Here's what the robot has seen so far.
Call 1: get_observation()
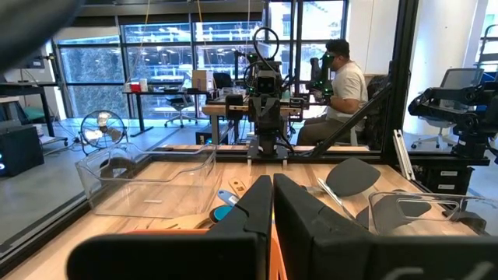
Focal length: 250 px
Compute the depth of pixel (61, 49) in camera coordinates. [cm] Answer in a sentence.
Pixel (61, 49) has a depth from the camera of 473 cm.
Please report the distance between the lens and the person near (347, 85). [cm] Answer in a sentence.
From the look of it, the person near (347, 85) is 203 cm from the camera.
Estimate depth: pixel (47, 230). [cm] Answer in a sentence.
Pixel (47, 230) lies at roughly 42 cm from the camera.
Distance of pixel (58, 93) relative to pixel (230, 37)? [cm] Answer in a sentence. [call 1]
The Euclidean distance from pixel (230, 37) to pixel (58, 93) measures 342 cm.
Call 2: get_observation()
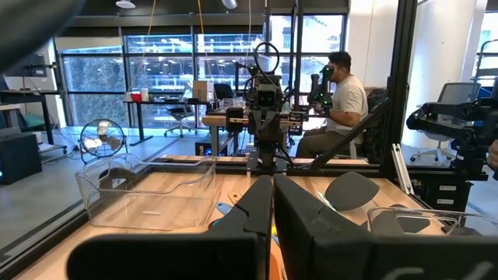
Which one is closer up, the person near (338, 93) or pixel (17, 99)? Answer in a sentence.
Between the person near (338, 93) and pixel (17, 99), the one more in the foreground is the person near (338, 93).
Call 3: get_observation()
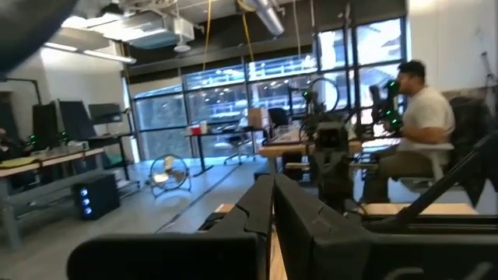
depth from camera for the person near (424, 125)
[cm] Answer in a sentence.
In camera coordinates, the person near (424, 125) has a depth of 177 cm.
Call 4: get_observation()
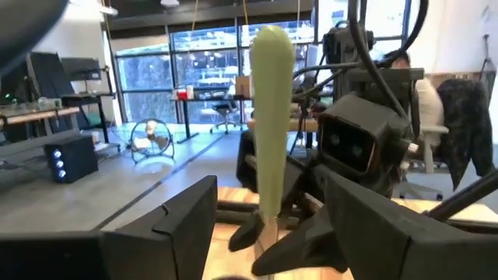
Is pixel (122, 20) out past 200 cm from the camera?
Yes
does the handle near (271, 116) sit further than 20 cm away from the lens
No
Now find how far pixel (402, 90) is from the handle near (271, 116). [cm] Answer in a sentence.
Measured in 3D, the distance from the handle near (271, 116) to pixel (402, 90) is 18 cm.
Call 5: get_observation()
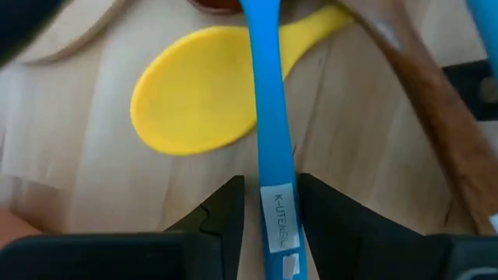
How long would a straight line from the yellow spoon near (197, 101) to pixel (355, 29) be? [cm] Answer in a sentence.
The direct distance between the yellow spoon near (197, 101) and pixel (355, 29) works out to 7 cm.
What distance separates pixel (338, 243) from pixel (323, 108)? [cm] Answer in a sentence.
Between pixel (338, 243) and pixel (323, 108), the distance is 6 cm.
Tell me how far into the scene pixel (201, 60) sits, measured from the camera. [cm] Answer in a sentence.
Pixel (201, 60) is at a depth of 10 cm.
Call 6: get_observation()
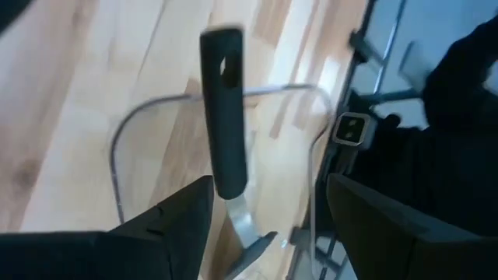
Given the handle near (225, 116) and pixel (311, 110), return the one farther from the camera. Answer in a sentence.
Out of the handle near (225, 116) and pixel (311, 110), the one further from the camera is pixel (311, 110).
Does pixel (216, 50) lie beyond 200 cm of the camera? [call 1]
Yes
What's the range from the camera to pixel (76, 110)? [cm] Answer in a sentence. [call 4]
The depth of pixel (76, 110) is 317 cm.
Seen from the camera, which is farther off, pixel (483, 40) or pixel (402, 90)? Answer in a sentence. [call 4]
Looking at pixel (483, 40) and pixel (402, 90), the one further back is pixel (483, 40).
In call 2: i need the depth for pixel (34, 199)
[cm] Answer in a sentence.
In camera coordinates, pixel (34, 199) has a depth of 244 cm.
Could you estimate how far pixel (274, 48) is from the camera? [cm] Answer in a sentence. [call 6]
From where the picture was taken, pixel (274, 48) is about 29 cm away.
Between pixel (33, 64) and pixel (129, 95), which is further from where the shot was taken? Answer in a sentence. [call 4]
Of pixel (129, 95) and pixel (33, 64), the one farther from the camera is pixel (129, 95).
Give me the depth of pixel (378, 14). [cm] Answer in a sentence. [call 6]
The estimated depth of pixel (378, 14) from the camera is 42 cm.
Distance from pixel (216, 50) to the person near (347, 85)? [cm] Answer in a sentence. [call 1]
The segment joining the person near (347, 85) and pixel (216, 50) has a length of 305 cm.
